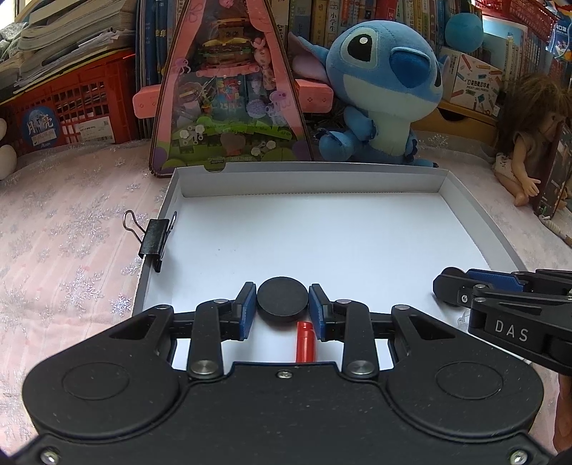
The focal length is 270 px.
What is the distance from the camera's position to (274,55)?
0.215 meters

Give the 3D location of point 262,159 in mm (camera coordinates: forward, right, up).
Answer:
(286, -24, 73)

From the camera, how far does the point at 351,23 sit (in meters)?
0.294

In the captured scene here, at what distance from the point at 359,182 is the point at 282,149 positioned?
0.089 metres

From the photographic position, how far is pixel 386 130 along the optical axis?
269 millimetres

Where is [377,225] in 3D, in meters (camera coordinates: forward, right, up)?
(0.237, 0.086, 0.000)

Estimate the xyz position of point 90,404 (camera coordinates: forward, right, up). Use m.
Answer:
(0.037, -0.043, -0.039)

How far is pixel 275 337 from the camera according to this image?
154 millimetres

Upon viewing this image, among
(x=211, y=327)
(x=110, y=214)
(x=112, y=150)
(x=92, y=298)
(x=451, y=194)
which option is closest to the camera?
(x=211, y=327)

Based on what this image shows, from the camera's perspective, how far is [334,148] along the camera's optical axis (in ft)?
0.874

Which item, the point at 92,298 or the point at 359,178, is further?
the point at 359,178

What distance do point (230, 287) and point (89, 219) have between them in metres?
0.165

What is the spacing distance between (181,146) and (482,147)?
49.2 cm

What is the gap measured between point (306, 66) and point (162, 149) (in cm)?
19.2

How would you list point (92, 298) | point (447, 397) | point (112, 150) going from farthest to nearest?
point (112, 150) → point (92, 298) → point (447, 397)

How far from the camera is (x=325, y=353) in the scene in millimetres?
148

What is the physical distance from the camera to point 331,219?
0.238 meters

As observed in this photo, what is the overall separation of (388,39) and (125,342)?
0.305m

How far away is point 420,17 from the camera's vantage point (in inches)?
11.78

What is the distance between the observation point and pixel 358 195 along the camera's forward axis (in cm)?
26.7

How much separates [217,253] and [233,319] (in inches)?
4.05

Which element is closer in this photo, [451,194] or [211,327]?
[211,327]

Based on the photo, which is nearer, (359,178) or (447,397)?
(447,397)
